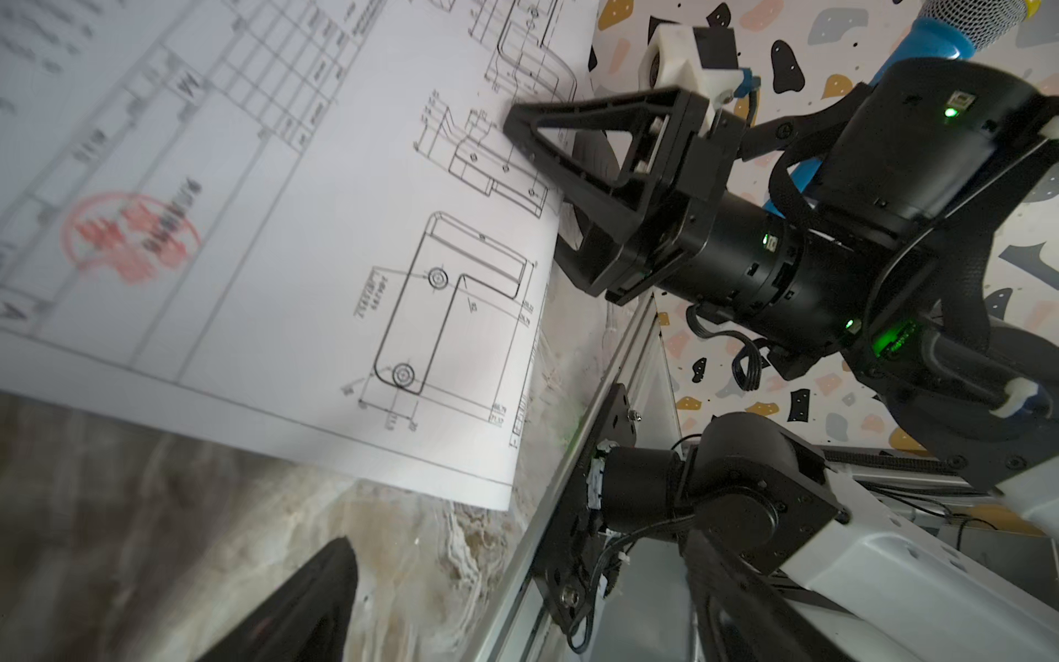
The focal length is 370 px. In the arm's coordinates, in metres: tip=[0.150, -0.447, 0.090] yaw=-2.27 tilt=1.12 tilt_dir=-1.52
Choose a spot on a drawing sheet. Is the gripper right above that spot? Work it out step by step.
Drawing sheet: pixel (320, 240)
Where the gripper would land: (345, 523)
Offset right in the picture ≈ -0.023 m
Offset up in the picture ≈ 0.091 m
Picture right, in the arm's axes = (cos(yaw), sin(yaw)) = (cos(-2.27), sin(-2.27)) = (-0.644, -0.765)
Picture up, in the arm's axes = (-sin(yaw), cos(yaw)) = (0.765, -0.644)
Move = offset right * picture right + offset up * picture up = -0.023 * (-0.644, -0.765) + 0.091 * (0.765, -0.644) = (0.084, -0.041) m
Goal = tip + move = (0.150, -0.447) + (0.084, -0.041) = (0.234, -0.488) m
Distance to move = sqrt(0.084^2 + (-0.041)^2) = 0.093 m
Lined up (within 0.02 m)? 0.093 >= 0.02, so no
